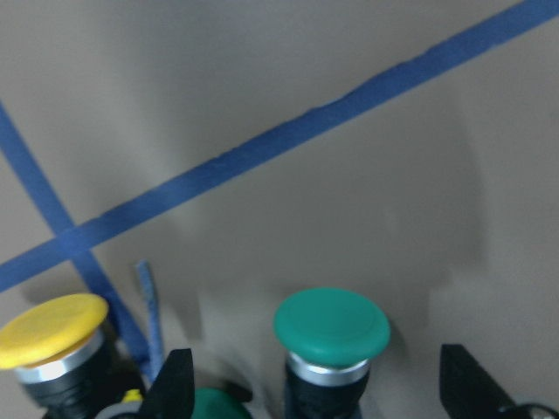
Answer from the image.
Which way in the onboard image, up or down, gets the tool pointing at the green button at (336, 329)?
Answer: In the picture, up.
Tell me the sideways distance I'd have to cover to line up with the green button at (336, 329). (in meters)
Answer: Best guess: 0.006 meters right.
